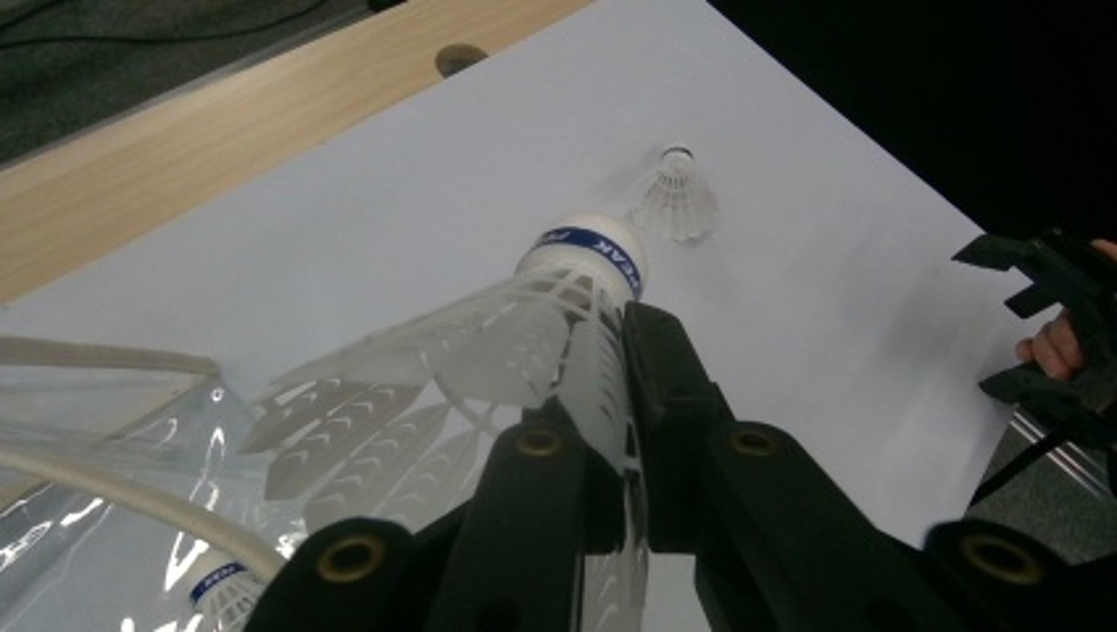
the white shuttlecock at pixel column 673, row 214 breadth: 0.062 metres
